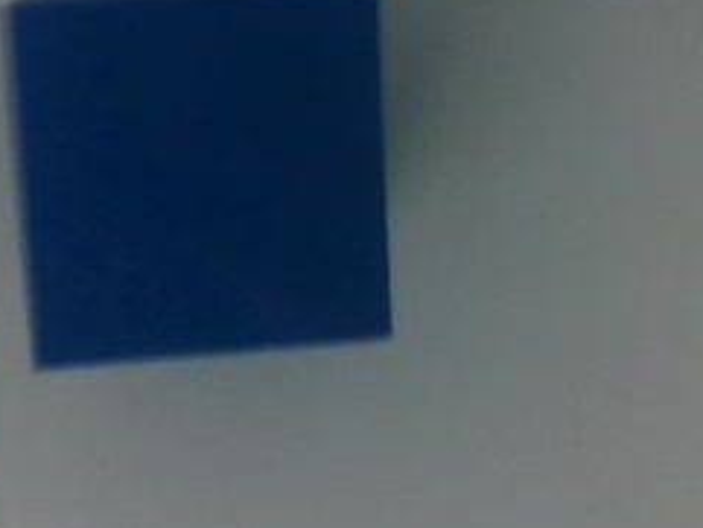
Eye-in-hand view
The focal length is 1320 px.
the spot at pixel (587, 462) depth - 10.1 inches
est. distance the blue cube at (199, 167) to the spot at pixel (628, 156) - 3.8 inches
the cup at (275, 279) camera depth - Can't see any cup
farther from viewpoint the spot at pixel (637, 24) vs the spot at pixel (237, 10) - The spot at pixel (637, 24)
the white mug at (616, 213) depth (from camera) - No white mug visible
